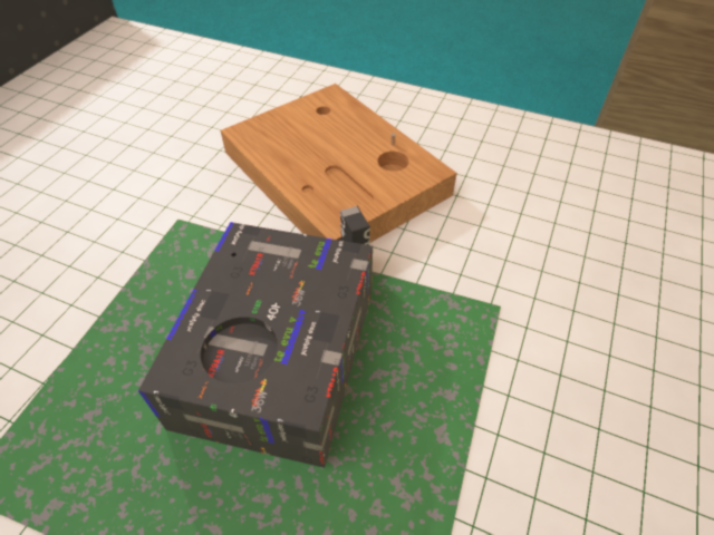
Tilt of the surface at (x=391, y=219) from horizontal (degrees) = 90
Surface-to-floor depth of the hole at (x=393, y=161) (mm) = 18
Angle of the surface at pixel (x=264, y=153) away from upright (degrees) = 90
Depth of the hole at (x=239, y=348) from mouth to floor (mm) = 9
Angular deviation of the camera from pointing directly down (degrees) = 40
